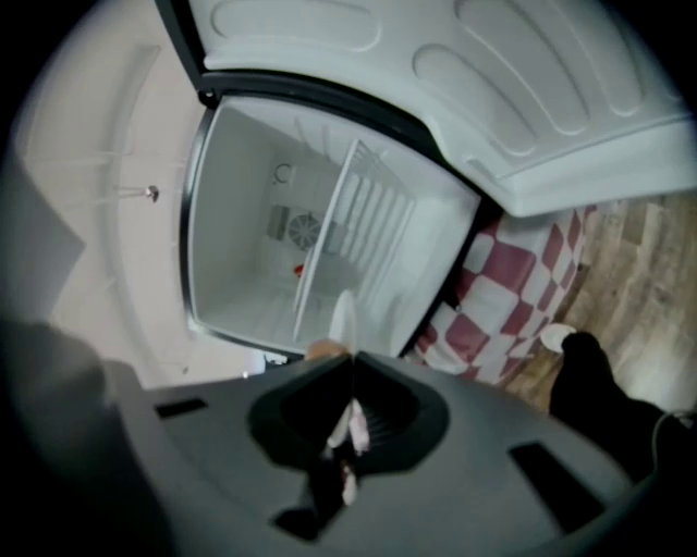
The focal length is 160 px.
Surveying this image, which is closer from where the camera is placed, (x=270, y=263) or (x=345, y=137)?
(x=345, y=137)

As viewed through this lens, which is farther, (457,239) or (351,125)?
(457,239)

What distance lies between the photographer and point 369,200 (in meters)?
0.39

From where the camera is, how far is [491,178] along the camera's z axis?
0.12 meters

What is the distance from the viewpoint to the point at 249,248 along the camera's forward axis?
0.38 metres

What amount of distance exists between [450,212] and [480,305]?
17.5cm

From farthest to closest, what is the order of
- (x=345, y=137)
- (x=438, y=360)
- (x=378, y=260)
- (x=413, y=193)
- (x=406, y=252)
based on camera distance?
(x=378, y=260) → (x=406, y=252) → (x=413, y=193) → (x=438, y=360) → (x=345, y=137)

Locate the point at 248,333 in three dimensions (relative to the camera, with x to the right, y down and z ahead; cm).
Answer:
(-19.4, 11.1, 27.0)

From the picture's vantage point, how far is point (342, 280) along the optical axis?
18.58 inches

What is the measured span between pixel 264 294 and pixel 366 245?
0.974ft

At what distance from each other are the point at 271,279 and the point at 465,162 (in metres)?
0.47

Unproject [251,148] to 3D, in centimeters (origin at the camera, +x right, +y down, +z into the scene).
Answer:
(-18.2, -22.7, 22.4)

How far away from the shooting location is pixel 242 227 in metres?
0.32

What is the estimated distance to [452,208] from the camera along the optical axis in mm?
267

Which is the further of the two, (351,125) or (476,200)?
(476,200)

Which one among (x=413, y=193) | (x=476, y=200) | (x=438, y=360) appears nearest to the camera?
(x=476, y=200)

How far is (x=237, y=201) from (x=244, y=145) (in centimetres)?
10.6

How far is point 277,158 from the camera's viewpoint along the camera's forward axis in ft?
1.04

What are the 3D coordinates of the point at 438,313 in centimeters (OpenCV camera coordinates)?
(17.8, 8.1, 31.1)

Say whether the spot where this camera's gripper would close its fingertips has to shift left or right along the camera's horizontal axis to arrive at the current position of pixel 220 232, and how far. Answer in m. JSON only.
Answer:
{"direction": "left", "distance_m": 0.228}

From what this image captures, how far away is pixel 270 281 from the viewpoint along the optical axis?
0.43m

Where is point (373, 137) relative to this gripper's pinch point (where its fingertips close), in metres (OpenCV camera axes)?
(0.033, -0.226, 0.064)

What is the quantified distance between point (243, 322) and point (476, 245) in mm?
471

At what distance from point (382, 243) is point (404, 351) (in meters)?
0.28

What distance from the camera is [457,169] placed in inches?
4.69

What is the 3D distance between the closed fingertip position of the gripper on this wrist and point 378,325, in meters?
0.34

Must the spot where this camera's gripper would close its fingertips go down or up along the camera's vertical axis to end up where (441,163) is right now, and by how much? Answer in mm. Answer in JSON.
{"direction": "up", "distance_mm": 207}
